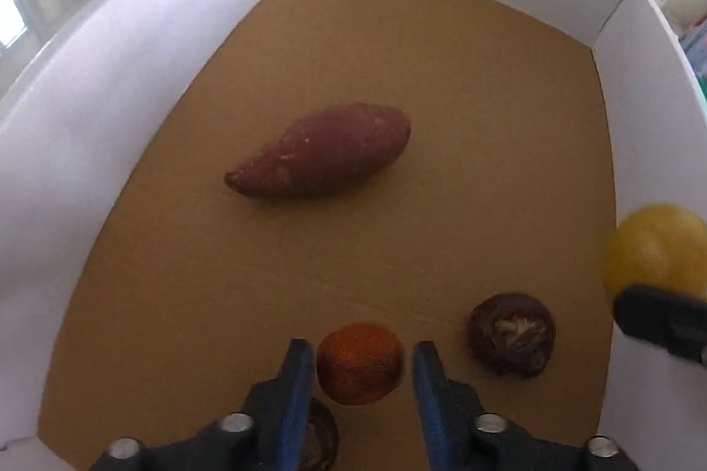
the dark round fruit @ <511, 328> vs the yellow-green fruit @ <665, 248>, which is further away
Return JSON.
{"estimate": "dark round fruit"}
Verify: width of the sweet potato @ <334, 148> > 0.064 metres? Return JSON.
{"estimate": false}
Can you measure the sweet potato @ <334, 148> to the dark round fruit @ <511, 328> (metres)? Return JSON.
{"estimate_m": 0.109}
